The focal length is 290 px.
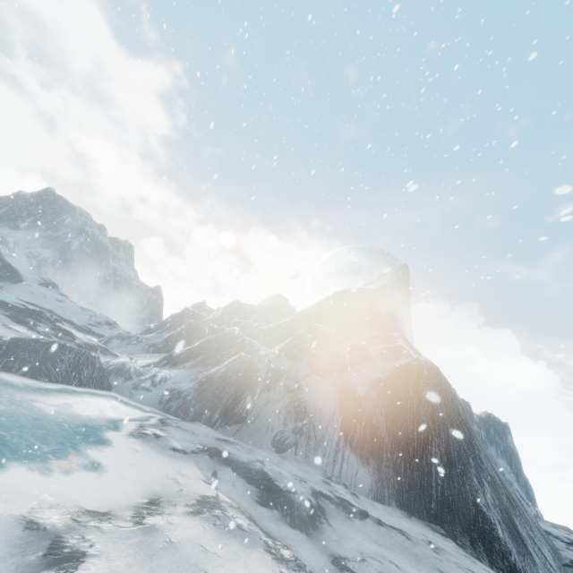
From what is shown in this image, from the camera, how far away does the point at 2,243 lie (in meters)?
70.8

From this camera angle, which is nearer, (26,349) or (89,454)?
(89,454)

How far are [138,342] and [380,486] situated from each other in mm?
23483

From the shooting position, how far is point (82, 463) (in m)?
6.64

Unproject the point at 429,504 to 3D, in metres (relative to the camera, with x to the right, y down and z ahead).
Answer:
(7.71, 11.76, 15.46)

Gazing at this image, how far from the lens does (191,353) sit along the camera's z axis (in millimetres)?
19266

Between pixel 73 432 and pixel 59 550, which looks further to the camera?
pixel 73 432

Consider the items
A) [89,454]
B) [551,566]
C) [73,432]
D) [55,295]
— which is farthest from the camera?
[55,295]

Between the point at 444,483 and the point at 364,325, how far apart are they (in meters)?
24.0

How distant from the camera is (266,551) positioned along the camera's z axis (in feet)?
17.3

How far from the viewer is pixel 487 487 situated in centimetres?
1731

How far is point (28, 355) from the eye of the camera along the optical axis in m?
10.5

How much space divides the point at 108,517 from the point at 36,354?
8.94 metres

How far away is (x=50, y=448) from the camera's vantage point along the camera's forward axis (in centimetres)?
680

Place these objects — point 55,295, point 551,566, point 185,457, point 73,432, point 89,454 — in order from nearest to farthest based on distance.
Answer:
point 89,454
point 73,432
point 185,457
point 551,566
point 55,295

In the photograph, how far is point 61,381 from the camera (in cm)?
1106

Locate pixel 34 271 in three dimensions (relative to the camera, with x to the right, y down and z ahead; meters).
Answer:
(-66.14, -3.88, 75.19)

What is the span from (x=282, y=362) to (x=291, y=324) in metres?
19.7

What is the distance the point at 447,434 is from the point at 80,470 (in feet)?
67.6

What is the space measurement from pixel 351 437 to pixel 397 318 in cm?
2624

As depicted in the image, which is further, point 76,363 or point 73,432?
point 76,363

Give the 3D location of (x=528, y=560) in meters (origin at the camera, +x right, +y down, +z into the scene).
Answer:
(12.42, 14.03, 14.70)

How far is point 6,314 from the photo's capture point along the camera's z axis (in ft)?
53.9
